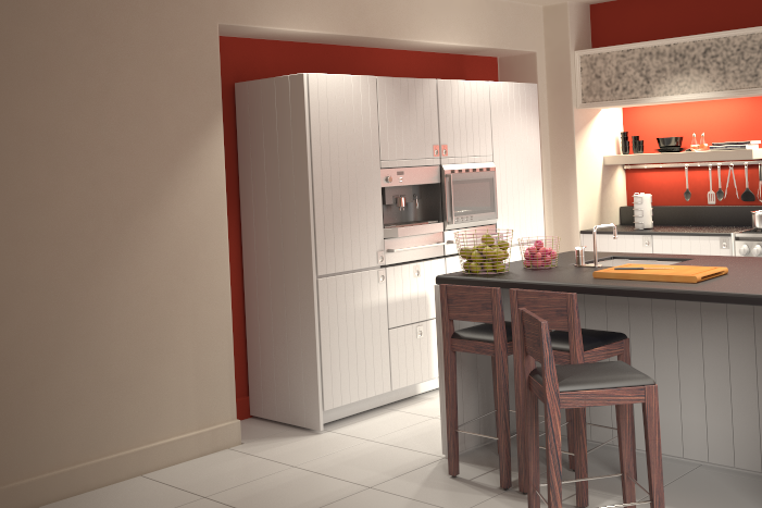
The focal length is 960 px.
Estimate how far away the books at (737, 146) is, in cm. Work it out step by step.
Edge pixels: (709, 147), (759, 145)
Actual span ≈ 41.6 cm
Apparent span = √((759 − 709)² + (147 − 145)²) = 50 px
Distance from the camera = focal length × actual span / apparent span = 960 × 41.6 / 50 = 798.7 cm
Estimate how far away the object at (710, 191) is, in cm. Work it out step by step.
Edge pixels: (710, 163), (710, 203)
Actual span ≈ 34.8 cm
Apparent span = 203 − 163 = 40 px
Distance from the camera = focal length × actual span / apparent span = 960 × 34.8 / 40 = 835.2 cm
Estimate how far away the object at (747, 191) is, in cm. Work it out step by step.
Edge pixels: (745, 163), (748, 201)
Actual span ≈ 32.4 cm
Apparent span = √((748 − 745)² + (201 − 163)²) = 38 px
Distance from the camera = focal length × actual span / apparent span = 960 × 32.4 / 38 = 818.5 cm
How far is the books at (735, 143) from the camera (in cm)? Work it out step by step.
Edge pixels: (711, 144), (760, 143)
Actual span ≈ 41.3 cm
Apparent span = √((760 − 711)² + (144 − 143)²) = 49 px
Distance from the camera = focal length × actual span / apparent span = 960 × 41.3 / 49 = 809.1 cm
